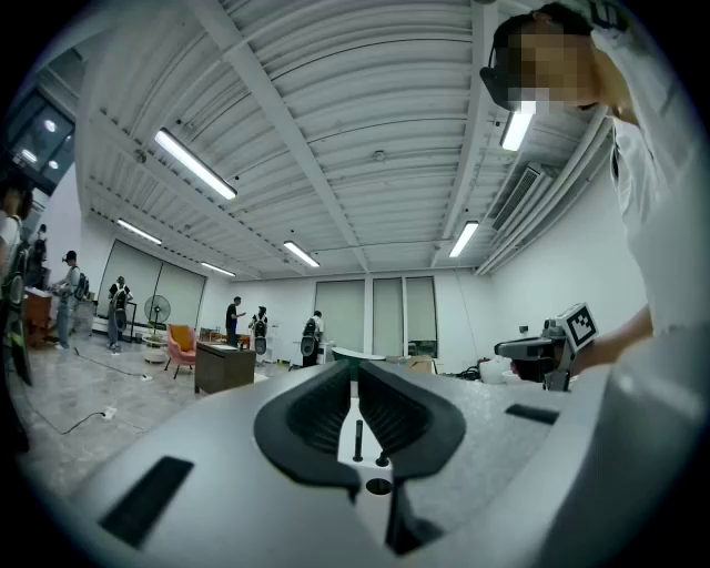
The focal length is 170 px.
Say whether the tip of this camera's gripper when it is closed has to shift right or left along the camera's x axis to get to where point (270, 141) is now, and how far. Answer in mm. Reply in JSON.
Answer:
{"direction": "left", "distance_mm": 917}

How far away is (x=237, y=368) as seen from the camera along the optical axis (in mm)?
1699

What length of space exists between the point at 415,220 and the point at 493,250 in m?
2.334

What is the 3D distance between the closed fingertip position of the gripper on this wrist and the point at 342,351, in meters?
4.251

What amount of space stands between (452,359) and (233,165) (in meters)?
5.759

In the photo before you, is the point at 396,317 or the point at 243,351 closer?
the point at 243,351

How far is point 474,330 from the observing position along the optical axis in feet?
12.427

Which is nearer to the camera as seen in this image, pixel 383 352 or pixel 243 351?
pixel 243 351

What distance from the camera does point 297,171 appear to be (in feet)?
6.037

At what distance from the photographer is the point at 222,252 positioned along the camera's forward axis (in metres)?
4.011

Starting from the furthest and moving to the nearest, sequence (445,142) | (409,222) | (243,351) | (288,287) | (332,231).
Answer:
(288,287), (332,231), (409,222), (243,351), (445,142)

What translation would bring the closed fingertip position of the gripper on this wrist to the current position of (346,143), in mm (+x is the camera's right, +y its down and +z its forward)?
(-87, -1536, 1394)

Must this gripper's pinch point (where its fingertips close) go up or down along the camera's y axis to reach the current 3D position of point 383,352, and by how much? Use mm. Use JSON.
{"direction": "down", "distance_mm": 1855}

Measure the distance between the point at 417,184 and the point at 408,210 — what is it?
543 mm

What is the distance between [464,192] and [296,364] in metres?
5.216

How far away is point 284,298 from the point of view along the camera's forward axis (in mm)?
5358

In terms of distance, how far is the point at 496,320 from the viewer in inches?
145.35

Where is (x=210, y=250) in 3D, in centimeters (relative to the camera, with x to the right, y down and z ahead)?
(-400.1, -86.8, 378.8)

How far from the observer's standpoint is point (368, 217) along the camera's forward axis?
109.61 inches

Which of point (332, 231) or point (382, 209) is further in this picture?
point (332, 231)

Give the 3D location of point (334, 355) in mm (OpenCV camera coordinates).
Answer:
(-466, 1774, 3784)

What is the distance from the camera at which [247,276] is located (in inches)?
224.58

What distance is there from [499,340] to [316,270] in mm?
5660

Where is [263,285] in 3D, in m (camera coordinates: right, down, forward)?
(-3.307, 0.161, 5.690)

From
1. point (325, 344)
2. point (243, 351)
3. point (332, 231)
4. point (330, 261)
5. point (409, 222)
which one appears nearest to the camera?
point (243, 351)

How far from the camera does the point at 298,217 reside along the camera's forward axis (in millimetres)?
2773

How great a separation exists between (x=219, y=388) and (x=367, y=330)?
356.3 cm
